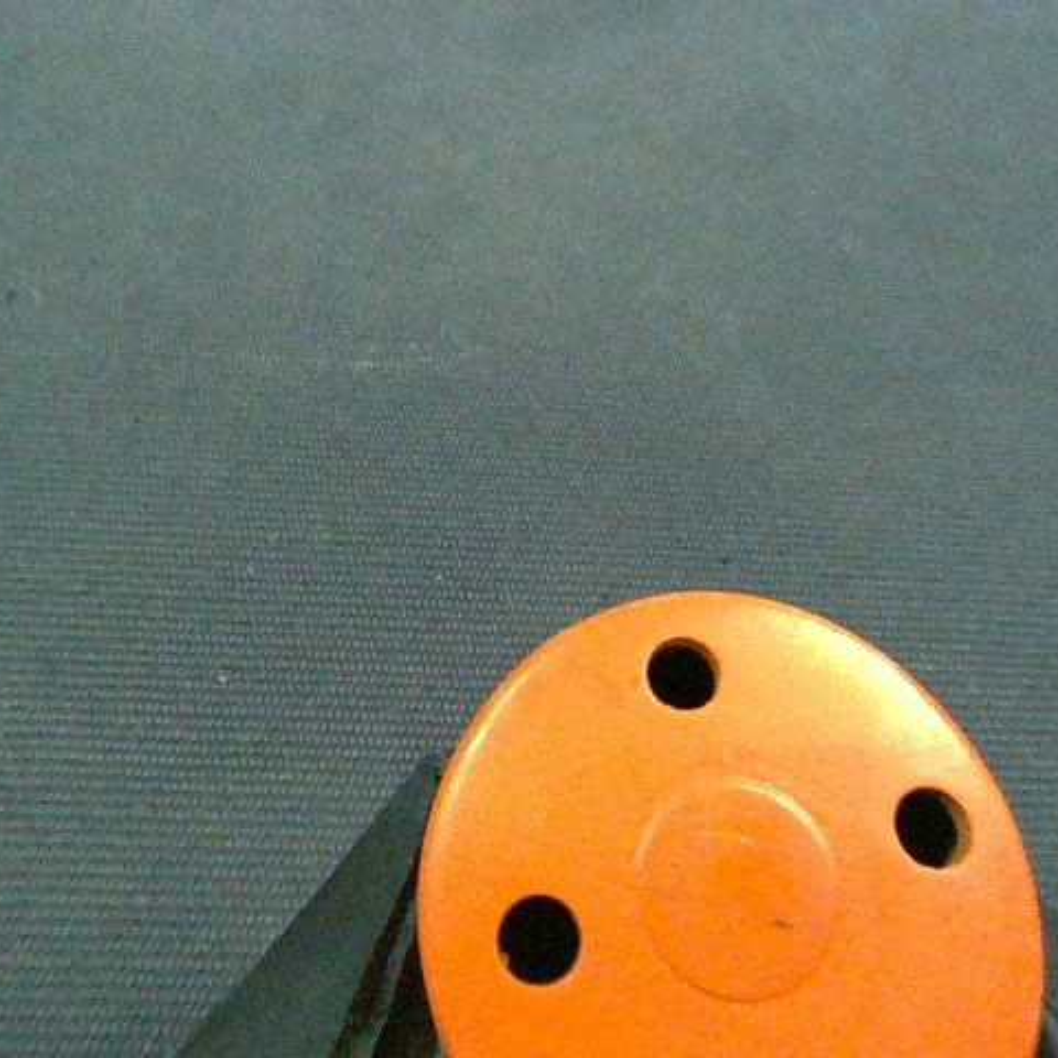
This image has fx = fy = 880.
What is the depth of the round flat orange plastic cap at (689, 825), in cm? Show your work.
True size ≈ 4.5 cm
Endpoints: (430, 825), (1015, 825)
Size in pixels = 1015 - 430 = 585 px
Depth = focal length × true size / size in pixels = 880 × 4.5 / 585 = 6.8 cm
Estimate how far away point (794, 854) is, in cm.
6.6
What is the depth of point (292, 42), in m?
0.290
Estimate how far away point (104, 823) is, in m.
0.154
